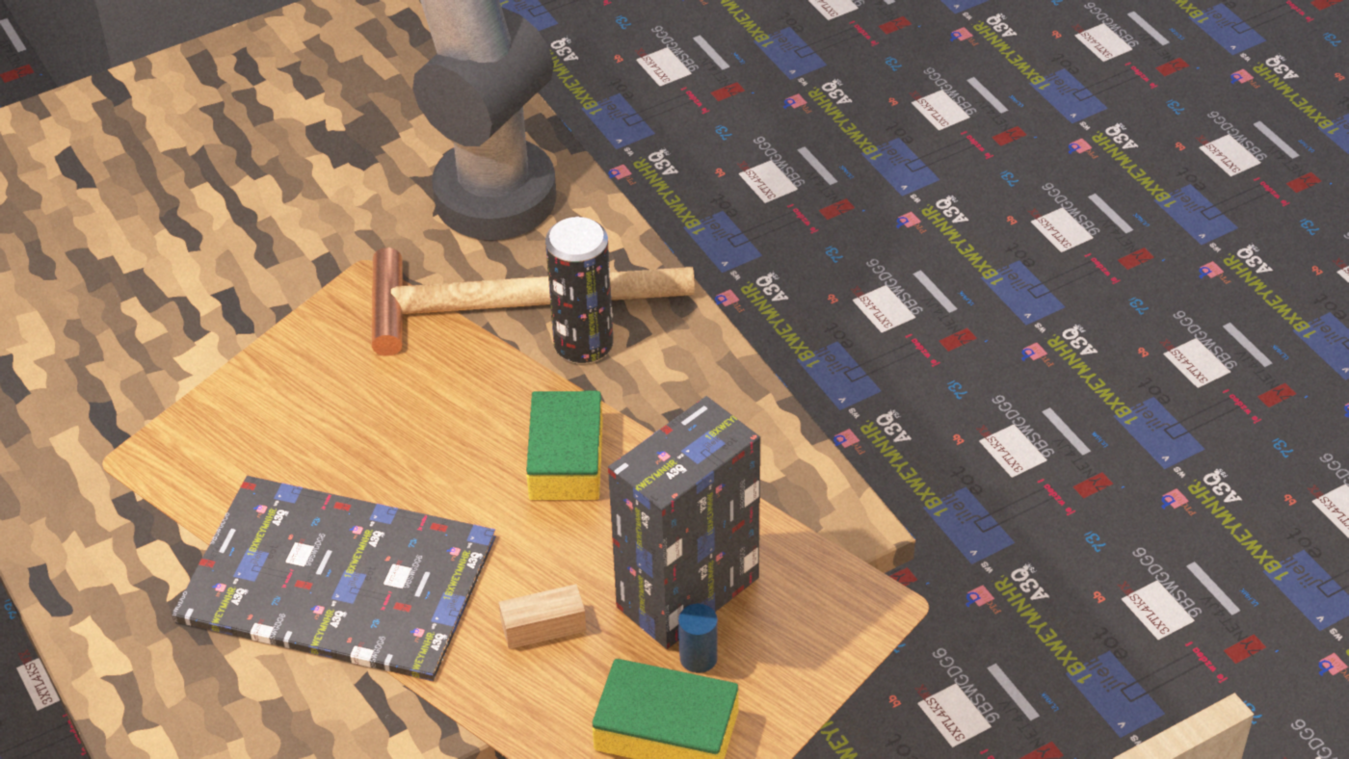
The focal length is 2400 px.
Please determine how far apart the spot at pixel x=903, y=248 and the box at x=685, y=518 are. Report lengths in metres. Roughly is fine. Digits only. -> 1.3
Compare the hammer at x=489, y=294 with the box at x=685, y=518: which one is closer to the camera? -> box
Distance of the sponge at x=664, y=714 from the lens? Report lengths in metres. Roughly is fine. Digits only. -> 1.8
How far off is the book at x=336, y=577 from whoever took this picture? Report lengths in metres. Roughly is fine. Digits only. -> 1.9
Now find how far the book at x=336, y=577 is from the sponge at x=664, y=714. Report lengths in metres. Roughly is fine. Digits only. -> 0.3
